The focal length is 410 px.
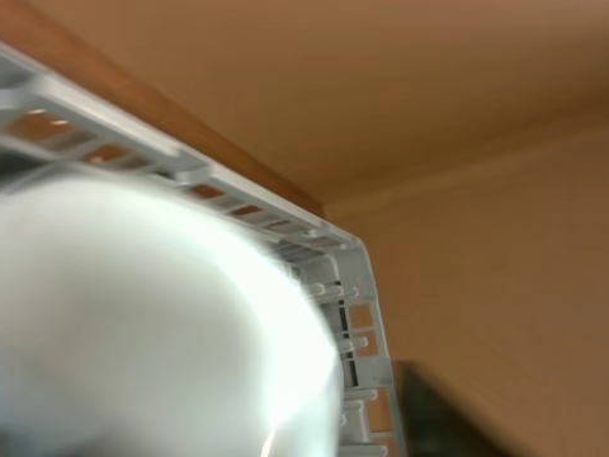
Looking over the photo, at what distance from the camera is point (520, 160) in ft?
1.898

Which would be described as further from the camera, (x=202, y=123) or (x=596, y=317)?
(x=596, y=317)

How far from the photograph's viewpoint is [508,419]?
1.730 feet

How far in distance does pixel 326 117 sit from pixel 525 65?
19.9 centimetres

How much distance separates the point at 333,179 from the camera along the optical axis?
58.4 centimetres

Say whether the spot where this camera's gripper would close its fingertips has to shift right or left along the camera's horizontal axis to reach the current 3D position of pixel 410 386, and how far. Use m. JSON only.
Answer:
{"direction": "right", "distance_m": 0.025}

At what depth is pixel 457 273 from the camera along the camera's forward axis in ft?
1.934

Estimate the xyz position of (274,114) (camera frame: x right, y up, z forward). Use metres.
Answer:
(-0.030, 0.115, 0.417)

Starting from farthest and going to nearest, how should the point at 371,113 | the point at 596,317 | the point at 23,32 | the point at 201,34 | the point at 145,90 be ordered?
the point at 596,317
the point at 371,113
the point at 145,90
the point at 201,34
the point at 23,32

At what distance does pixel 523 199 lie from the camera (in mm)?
575

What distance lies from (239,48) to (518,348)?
1.628 ft

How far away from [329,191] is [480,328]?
285 millimetres

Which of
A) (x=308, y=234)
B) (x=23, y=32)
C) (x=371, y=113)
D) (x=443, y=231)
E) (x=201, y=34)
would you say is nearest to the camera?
(x=23, y=32)

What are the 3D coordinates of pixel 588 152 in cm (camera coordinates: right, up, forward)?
(37.4, 10.0, 54.7)

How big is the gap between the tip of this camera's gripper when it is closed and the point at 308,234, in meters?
0.289

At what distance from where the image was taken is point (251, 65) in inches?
13.51

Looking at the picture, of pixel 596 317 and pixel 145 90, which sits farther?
pixel 596 317

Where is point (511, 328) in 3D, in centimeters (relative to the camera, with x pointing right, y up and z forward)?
(27.5, -13.2, 55.0)

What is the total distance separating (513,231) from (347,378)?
31.0 centimetres

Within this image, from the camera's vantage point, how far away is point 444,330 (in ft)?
1.900

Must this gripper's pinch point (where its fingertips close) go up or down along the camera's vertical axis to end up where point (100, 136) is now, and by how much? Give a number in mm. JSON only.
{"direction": "up", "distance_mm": 73}

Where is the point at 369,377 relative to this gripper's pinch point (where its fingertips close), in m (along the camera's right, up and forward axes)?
(0.077, -0.135, 0.375)

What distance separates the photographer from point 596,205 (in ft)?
1.754

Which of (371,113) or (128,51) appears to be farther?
(371,113)

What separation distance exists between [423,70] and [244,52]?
16.9 cm

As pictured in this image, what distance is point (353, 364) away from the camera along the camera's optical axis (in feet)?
1.558

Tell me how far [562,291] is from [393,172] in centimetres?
26.8
